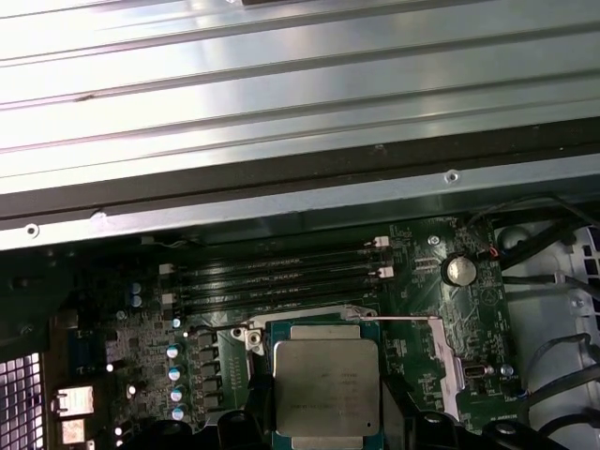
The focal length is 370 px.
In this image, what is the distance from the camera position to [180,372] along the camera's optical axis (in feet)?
0.83

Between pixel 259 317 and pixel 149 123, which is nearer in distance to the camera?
pixel 259 317

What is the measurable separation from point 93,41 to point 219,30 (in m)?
0.11

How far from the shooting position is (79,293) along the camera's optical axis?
26.2 cm

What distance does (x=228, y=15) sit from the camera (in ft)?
1.01

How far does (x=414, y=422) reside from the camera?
10.4 centimetres

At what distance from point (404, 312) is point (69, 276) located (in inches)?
8.57

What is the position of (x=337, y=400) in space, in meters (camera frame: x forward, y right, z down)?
(0.144, 0.015, 0.066)

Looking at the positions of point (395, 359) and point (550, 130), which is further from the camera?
point (395, 359)

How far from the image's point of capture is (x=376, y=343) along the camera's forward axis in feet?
0.49

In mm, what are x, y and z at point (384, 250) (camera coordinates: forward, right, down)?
(252, 58, 14)

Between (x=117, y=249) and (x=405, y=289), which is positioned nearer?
(x=117, y=249)

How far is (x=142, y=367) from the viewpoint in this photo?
26.1 cm

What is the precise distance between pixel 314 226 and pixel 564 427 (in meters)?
0.22

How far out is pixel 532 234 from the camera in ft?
0.90

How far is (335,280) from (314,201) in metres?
0.15

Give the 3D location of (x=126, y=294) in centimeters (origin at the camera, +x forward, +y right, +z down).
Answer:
(26.7, -12.4, 4.6)

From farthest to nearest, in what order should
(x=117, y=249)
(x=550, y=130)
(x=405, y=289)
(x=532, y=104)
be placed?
1. (x=532, y=104)
2. (x=405, y=289)
3. (x=117, y=249)
4. (x=550, y=130)

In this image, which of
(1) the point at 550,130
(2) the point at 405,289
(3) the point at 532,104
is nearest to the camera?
(1) the point at 550,130

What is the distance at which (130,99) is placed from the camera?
0.999ft

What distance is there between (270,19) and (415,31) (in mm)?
119

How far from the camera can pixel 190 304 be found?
0.861 feet

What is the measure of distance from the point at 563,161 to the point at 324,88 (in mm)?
212
